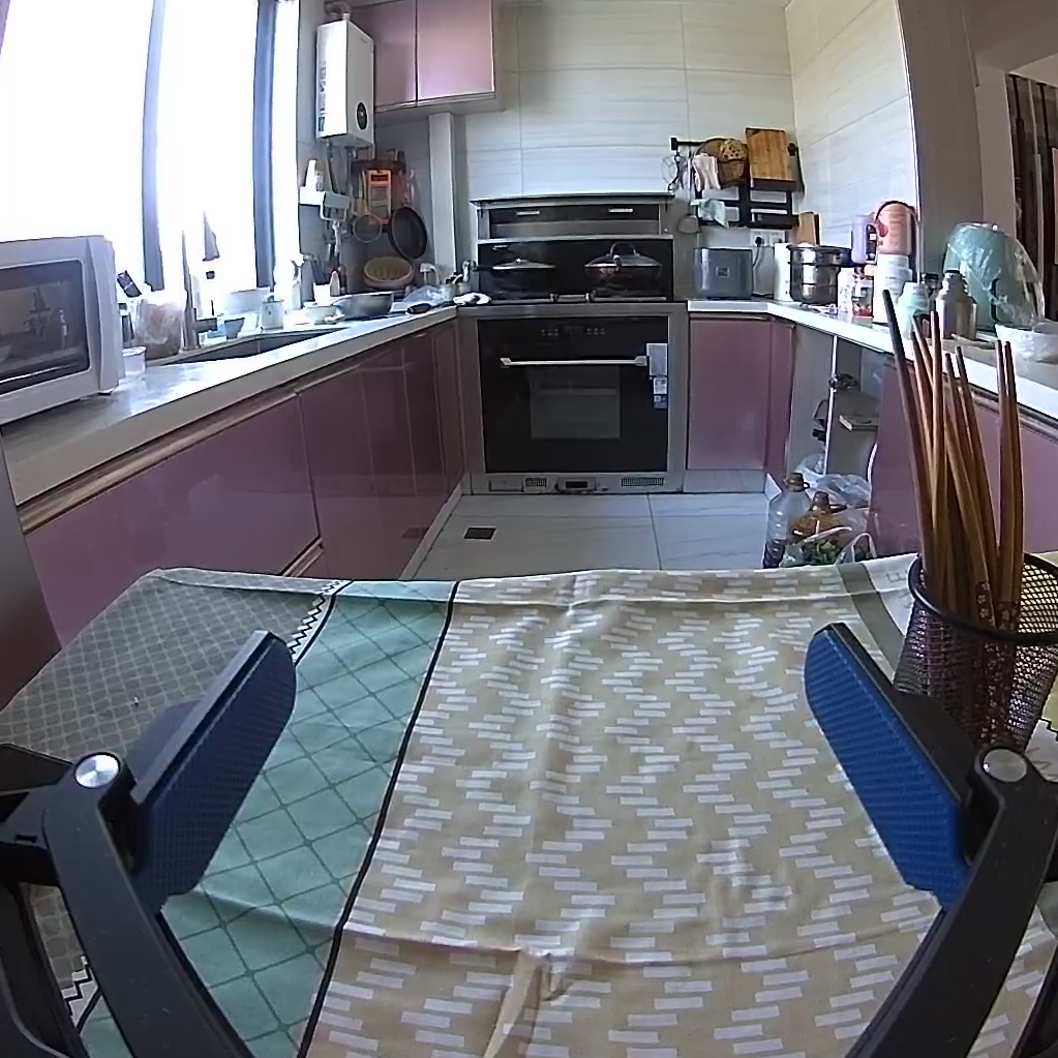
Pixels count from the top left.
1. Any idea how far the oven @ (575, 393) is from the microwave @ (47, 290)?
Around 2.03 m
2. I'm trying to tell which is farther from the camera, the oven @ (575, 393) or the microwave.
The oven
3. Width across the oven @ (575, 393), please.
Around 0.88 m
